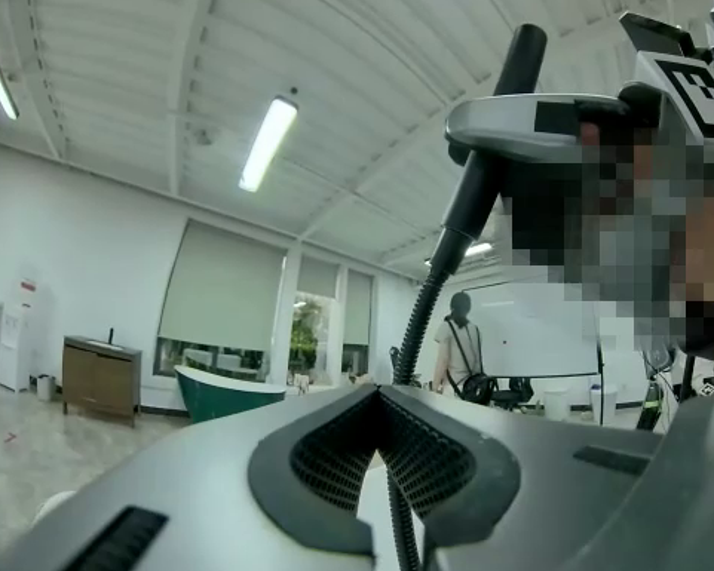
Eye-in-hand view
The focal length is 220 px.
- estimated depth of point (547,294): 1.57 m
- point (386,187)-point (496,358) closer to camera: point (496,358)
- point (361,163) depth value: 2.16 m
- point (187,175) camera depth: 2.28 m
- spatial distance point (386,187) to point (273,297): 2.31 m
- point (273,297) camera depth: 3.40 m
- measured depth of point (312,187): 2.58 m
